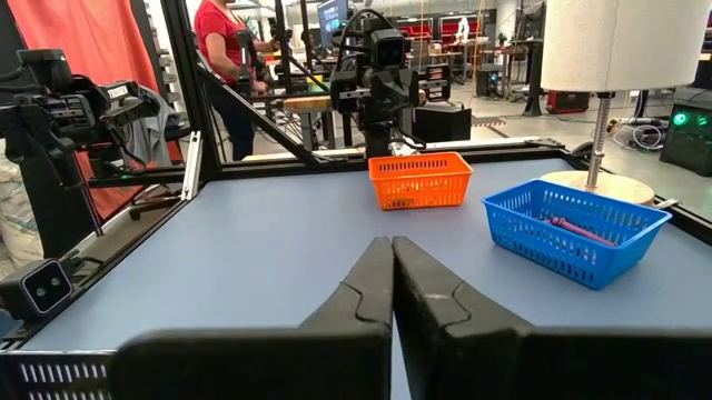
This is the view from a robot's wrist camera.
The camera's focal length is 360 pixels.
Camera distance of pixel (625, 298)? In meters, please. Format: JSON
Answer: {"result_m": 0.341}
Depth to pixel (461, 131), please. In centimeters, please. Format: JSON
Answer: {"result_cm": 282.4}
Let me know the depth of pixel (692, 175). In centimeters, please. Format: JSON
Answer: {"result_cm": 277.4}
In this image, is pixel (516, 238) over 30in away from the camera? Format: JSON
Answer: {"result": false}
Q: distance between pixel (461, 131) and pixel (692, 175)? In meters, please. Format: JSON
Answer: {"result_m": 1.823}
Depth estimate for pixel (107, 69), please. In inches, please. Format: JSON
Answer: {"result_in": 80.0}
